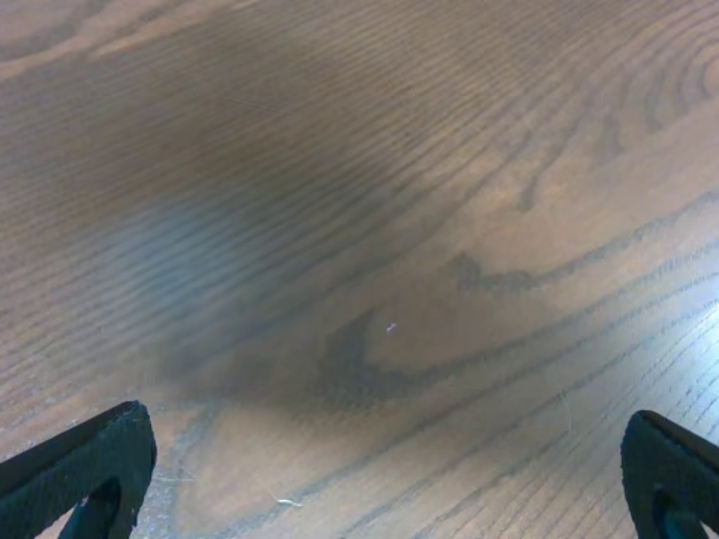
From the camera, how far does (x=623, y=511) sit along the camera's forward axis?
8.38 inches

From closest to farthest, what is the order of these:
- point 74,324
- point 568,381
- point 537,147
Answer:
1. point 74,324
2. point 568,381
3. point 537,147

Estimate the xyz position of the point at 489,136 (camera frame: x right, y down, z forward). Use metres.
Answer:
(0.073, -0.075, 0.270)

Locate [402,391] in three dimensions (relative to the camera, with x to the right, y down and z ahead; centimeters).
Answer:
(1.9, 5.5, 21.7)

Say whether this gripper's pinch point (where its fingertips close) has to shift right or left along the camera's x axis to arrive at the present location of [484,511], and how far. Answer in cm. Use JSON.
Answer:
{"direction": "right", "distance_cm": 4.9}

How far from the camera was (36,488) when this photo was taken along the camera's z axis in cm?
7.0

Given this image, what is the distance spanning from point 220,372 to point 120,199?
93 mm

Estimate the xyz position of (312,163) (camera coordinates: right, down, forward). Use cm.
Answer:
(-2.4, -5.4, 24.8)

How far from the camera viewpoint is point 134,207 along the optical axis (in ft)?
0.75

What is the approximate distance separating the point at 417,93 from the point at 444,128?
0.085ft

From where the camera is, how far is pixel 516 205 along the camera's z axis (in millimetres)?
258

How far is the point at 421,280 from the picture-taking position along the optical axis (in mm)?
236

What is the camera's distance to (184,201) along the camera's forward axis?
23.2 cm

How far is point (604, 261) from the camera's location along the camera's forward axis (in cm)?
25.4

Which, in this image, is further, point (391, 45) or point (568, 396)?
point (391, 45)

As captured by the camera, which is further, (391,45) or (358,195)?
(391,45)

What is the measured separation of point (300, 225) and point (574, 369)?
0.494ft

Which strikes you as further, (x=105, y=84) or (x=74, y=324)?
(x=105, y=84)

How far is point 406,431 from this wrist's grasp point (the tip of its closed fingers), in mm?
123

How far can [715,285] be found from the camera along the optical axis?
0.26 m

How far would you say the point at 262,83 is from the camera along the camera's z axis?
0.26 metres

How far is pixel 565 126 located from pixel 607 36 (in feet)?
0.28

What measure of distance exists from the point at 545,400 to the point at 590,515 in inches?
2.06

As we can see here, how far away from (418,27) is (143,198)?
7.32 inches

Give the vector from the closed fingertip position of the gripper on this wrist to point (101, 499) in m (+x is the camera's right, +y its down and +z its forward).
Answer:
(-0.048, 0.004, -0.011)

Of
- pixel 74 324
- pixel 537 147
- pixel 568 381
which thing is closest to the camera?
pixel 74 324

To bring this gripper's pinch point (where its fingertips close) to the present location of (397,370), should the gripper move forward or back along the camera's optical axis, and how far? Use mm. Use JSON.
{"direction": "forward", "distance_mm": 125}
